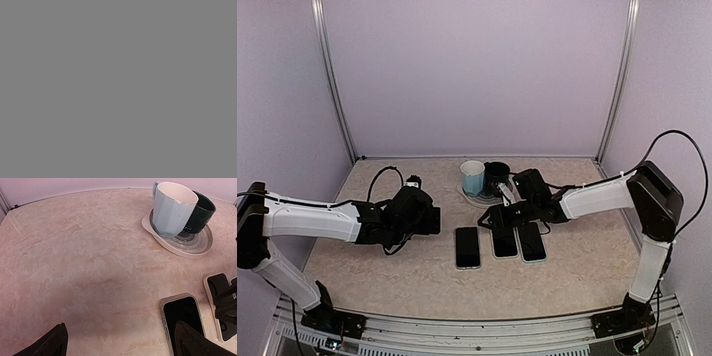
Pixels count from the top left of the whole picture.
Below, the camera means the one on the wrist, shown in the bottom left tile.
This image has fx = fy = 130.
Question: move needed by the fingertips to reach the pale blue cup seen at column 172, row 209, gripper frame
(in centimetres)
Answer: right by 9.4; up by 8.9; forward by 16.3

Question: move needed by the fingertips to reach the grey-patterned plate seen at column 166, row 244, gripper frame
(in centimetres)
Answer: right by 10.2; up by 1.4; forward by 19.6

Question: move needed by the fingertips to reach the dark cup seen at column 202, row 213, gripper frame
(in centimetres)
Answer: right by 18.2; up by 9.2; forward by 19.5

